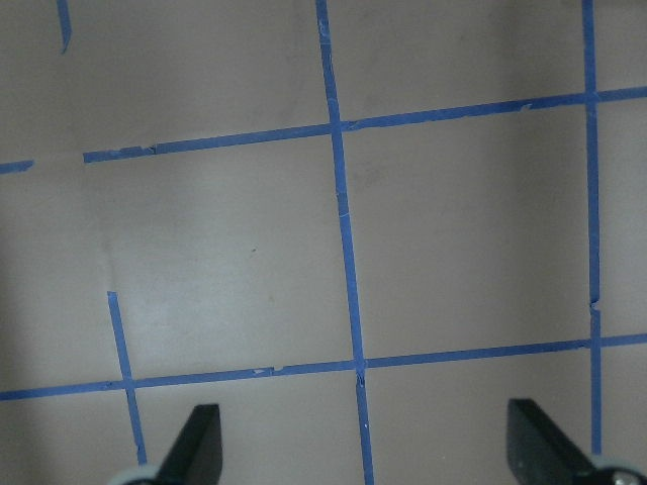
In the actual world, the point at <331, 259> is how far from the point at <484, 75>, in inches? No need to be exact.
9
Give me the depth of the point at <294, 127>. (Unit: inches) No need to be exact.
18
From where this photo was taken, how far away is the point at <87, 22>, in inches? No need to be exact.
17
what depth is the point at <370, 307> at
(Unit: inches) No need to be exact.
19
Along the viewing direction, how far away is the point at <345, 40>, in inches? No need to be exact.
17
